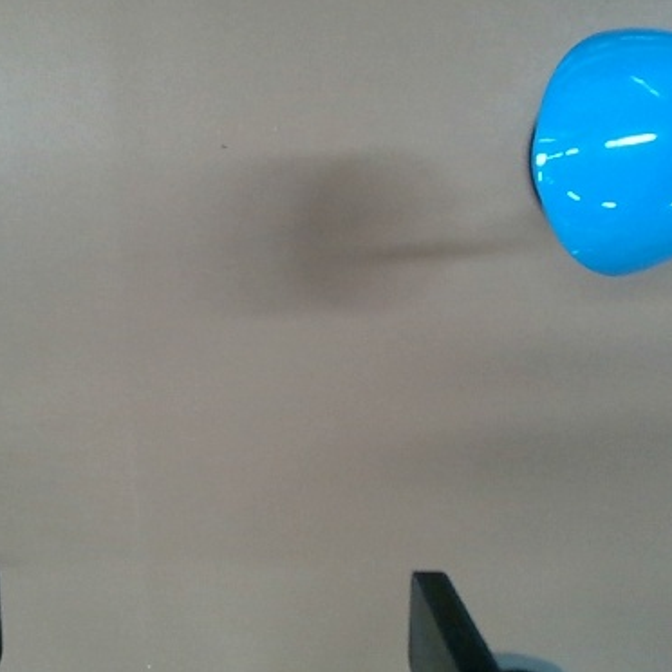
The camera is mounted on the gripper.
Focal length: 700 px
Operator: To line the hand up with the blue lamp at 660,130, how far left or right, and how far up or down?
Robot: 0.184 m to the right, then 0.129 m up
Operator: Would the gripper still be short of the blue lamp at 660,130 after advancing 0.074 m in the direction it points? Yes or no?
Robot: yes
